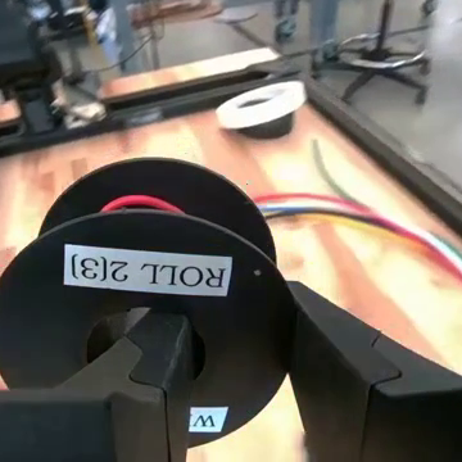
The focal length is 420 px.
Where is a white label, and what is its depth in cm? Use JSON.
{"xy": [104, 268], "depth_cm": 8.3}
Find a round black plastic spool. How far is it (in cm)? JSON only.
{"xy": [46, 312], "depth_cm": 8.7}
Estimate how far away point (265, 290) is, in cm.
8.7
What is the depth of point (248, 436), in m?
0.27
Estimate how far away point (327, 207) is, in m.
0.42
